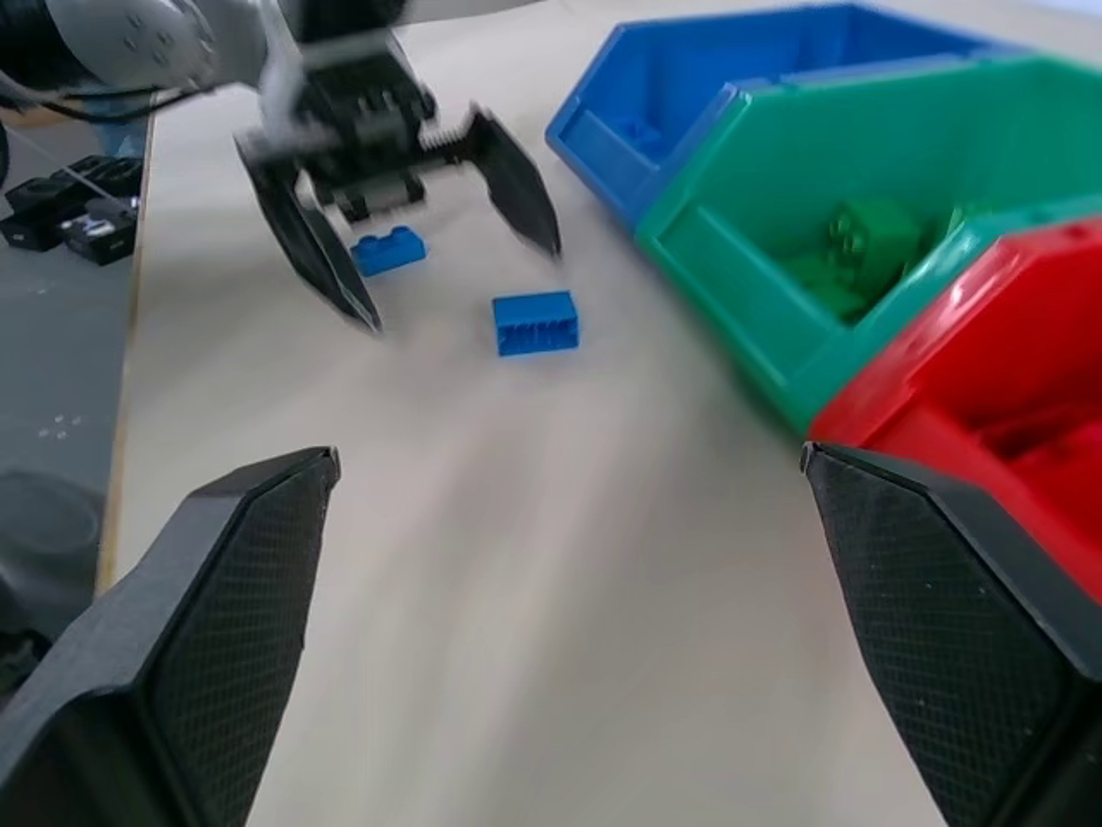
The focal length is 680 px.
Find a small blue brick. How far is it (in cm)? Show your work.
Pixel: (538, 323)
Edges: (496, 327), (577, 318)
Span in pixels = √((577 - 496)² + (327 - 318)²) = 81 px
True span ≈ 3.0 cm
Distance from the camera = focal length × true span / span in pixels = 680 × 3.0 / 81 = 25.2 cm
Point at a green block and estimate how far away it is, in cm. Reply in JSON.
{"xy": [713, 231], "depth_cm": 23.9}
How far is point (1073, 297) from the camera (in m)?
0.166
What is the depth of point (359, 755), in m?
0.154
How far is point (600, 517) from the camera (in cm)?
20.3
